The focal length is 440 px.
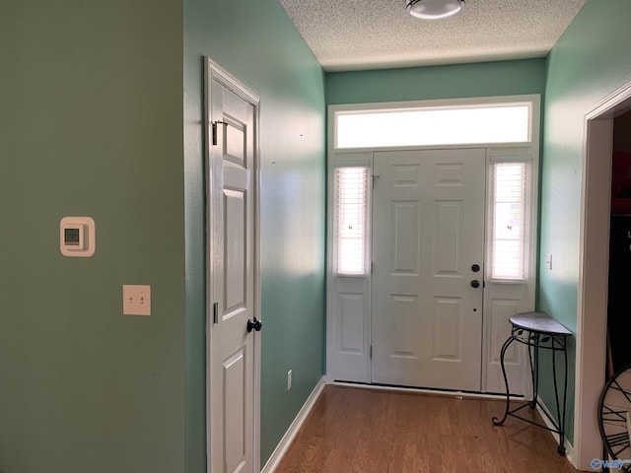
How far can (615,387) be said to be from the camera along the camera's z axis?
2.45 metres

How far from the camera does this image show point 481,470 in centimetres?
257

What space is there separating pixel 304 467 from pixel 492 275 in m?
2.09

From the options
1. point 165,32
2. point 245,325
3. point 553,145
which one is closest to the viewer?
point 165,32

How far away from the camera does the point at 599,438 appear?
8.31 ft

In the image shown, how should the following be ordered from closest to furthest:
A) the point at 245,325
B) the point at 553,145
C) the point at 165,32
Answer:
the point at 165,32 → the point at 245,325 → the point at 553,145

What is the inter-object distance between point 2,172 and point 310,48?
227cm

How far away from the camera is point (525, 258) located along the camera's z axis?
3.52m

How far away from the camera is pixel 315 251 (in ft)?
11.6

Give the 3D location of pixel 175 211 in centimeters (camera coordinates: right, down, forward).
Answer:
(-49, -9, 155)

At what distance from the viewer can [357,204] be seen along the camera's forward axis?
150 inches

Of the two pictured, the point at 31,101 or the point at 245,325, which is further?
the point at 245,325

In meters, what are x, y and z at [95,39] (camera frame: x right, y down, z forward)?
(-0.80, -0.71, 1.61)

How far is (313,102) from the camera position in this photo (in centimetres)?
343

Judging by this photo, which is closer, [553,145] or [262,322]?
[262,322]

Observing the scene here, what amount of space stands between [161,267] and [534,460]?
8.22 ft

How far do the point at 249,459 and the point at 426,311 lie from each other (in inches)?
80.1

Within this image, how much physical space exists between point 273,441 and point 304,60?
2522 millimetres

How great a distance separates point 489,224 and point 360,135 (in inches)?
51.8

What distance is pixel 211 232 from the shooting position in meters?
1.74

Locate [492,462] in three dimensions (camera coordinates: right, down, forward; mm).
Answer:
(1060, 1356, 2650)

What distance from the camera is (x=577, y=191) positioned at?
2.64 m

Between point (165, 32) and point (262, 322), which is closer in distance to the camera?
point (165, 32)
